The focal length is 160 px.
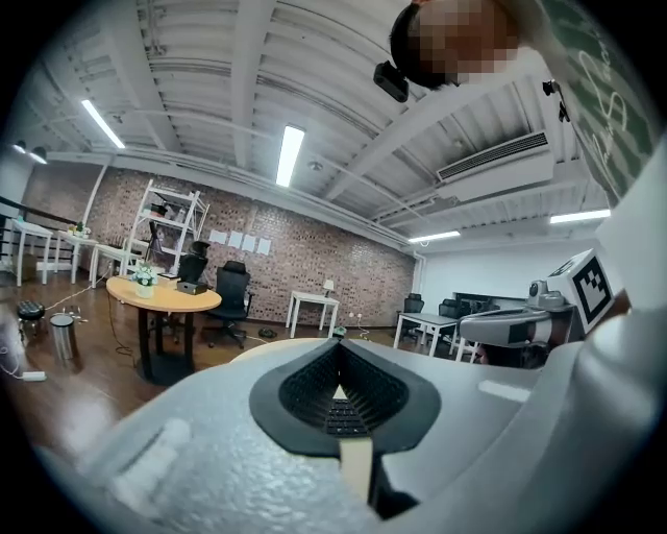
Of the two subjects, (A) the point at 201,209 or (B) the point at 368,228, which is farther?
(B) the point at 368,228

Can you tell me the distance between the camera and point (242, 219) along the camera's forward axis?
2.633 metres

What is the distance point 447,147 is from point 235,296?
350.7 centimetres

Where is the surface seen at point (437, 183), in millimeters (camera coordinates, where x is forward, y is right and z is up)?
(2081, 1613, 1269)

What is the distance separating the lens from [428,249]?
12.312 feet

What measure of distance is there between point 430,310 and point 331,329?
2.974 metres

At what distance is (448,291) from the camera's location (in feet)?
11.818

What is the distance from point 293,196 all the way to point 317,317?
98.83 inches

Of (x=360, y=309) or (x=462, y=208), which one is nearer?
(x=462, y=208)

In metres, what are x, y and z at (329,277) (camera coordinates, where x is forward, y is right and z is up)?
(3.417, -0.132, -0.338)

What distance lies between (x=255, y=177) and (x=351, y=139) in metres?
1.647

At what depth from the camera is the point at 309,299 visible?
8.519 ft

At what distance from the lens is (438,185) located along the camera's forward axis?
199.6 cm

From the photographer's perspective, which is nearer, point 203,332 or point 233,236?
point 203,332

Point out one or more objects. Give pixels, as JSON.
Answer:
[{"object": "keyboard", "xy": [341, 415]}]

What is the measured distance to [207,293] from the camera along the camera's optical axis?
1.230 metres

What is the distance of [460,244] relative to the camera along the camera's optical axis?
9.820 feet

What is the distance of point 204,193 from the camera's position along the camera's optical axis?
2288 millimetres
